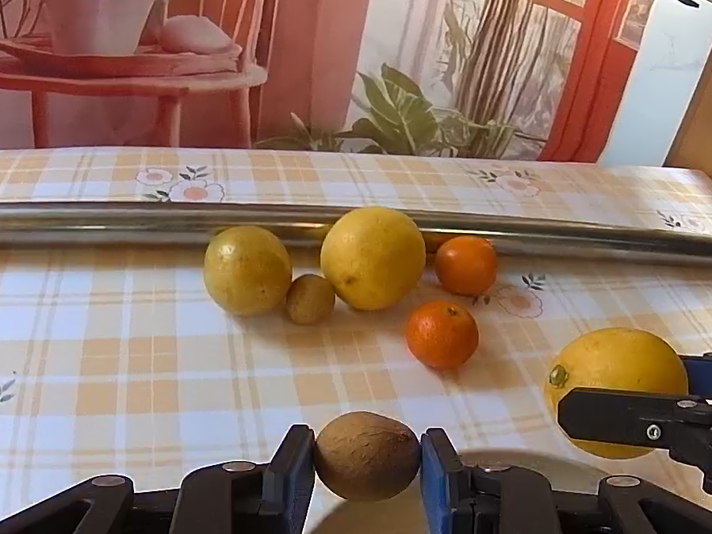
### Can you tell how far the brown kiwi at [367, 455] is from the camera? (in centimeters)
13.7

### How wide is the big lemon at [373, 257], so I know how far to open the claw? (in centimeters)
5.5

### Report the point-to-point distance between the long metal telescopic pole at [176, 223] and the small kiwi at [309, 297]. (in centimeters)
9.4

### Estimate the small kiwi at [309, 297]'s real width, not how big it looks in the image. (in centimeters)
2.6

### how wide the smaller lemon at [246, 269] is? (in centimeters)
4.5

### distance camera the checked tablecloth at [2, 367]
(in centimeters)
25.3

